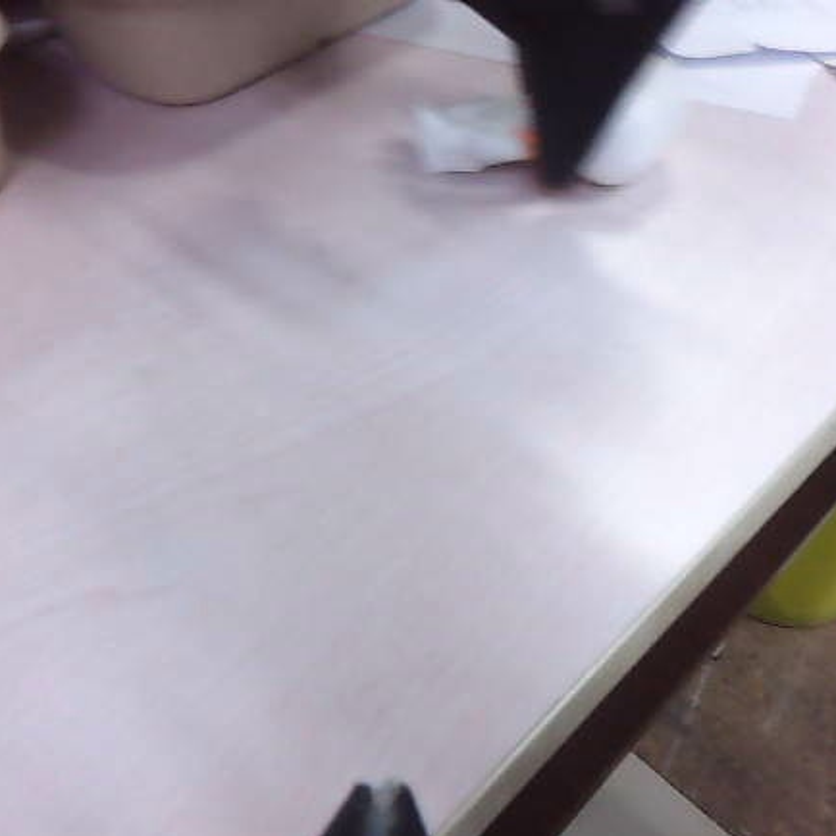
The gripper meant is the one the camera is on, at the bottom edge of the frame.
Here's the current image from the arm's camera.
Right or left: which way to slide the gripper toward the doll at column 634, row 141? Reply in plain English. right
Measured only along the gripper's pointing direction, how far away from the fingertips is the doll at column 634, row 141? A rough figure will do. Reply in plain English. 23 centimeters forward.
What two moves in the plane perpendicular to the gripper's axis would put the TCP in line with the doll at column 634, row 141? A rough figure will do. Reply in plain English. Move the gripper 6 centimeters right and 3 centimeters up.
